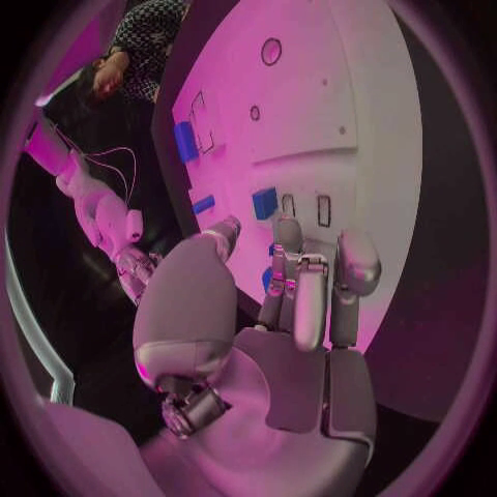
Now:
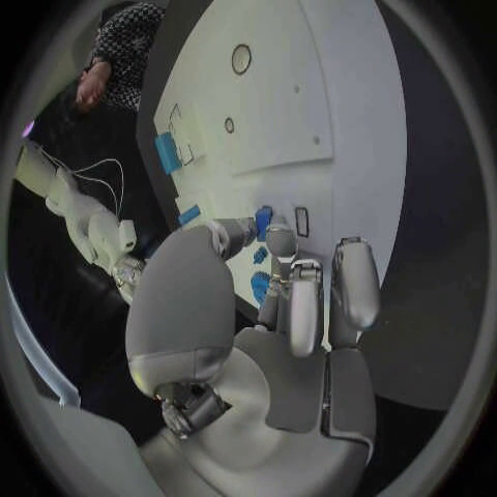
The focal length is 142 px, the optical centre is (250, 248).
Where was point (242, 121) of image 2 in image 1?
[268, 110]
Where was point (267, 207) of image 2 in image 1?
[288, 196]
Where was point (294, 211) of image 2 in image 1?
[317, 199]
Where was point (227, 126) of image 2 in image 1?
[252, 114]
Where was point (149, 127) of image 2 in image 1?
[168, 116]
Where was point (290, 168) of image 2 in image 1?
[314, 157]
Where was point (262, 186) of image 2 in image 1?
[284, 175]
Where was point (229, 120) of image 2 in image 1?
[255, 108]
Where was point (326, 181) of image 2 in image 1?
[349, 171]
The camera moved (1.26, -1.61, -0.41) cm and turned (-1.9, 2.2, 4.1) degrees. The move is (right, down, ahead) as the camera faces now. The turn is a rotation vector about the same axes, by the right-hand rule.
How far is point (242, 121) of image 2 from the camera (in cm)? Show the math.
Match in image 1: (268, 110)
Lens distortion: too large to triangulate
Estimated depth ≈ 10.7 cm
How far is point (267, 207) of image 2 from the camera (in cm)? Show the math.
Match in image 1: (288, 196)
Lens distortion: too large to triangulate
Estimated depth ≈ 13.7 cm
